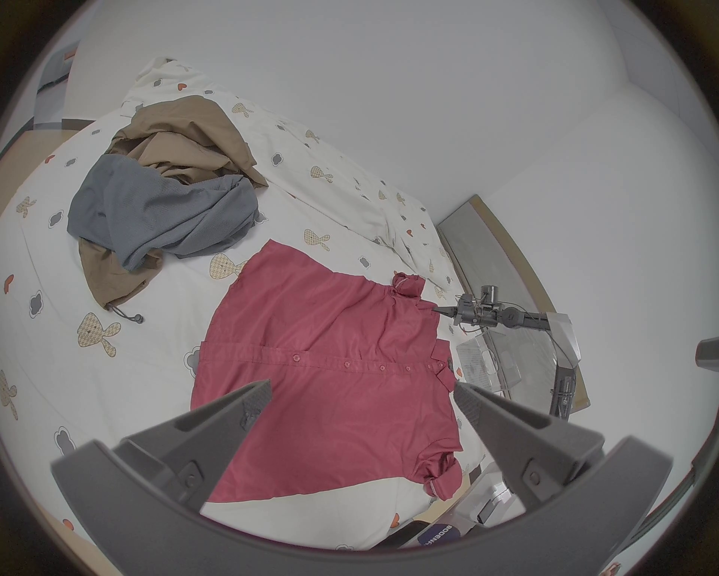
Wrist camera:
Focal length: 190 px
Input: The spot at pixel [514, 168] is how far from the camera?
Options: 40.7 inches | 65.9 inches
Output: 40.7 inches
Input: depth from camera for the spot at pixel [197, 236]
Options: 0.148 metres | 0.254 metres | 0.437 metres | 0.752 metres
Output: 0.254 metres
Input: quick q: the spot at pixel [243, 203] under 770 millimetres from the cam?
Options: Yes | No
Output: Yes
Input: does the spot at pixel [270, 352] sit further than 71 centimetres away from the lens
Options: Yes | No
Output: No
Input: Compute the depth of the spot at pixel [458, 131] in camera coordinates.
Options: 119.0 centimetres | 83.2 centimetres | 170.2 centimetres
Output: 83.2 centimetres
